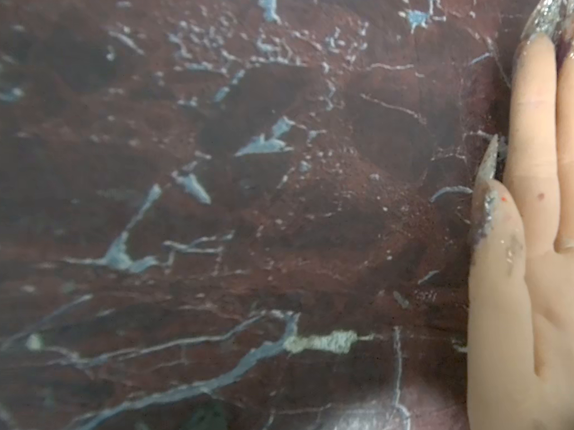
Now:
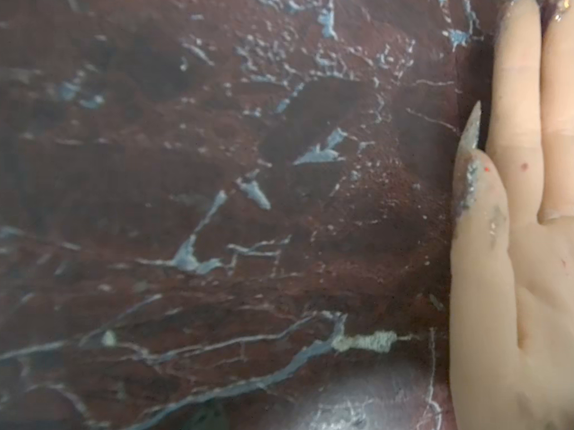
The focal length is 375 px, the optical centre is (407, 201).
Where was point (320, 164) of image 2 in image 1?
[265, 155]
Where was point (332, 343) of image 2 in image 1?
[284, 344]
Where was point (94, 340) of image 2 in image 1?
[17, 344]
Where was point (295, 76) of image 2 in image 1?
[234, 63]
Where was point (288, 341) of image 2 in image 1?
[234, 342]
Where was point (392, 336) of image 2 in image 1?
[352, 336]
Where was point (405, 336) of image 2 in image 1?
[367, 336]
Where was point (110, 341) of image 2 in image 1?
[35, 345]
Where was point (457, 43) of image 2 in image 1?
[416, 24]
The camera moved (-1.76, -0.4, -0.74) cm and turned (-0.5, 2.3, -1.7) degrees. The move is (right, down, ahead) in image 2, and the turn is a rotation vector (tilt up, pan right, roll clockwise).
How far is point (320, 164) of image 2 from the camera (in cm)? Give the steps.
Same point in image 1: (265, 155)
Lens distortion: small
Corrected for the turn = (265, 155) rotated by (0.5, -2.3, 1.7) degrees = (249, 146)
Shift in x = 249 − 320 = -71 px
Pixels from centre = 249 − 407 = -158 px
Depth = (focal length × move right − pixels from centre × move ahead) / shift = (375 × (-1.76) − (-158) × (-0.74)) / (-71) = (-660 − 116.92) / (-71) = -776.92 / (-71) = 10.9 cm
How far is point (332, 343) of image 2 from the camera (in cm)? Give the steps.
Same point in image 1: (284, 344)
Lens distortion: small, but non-square pixels can throw off triangulation
Estimated depth ≈ 11.1 cm
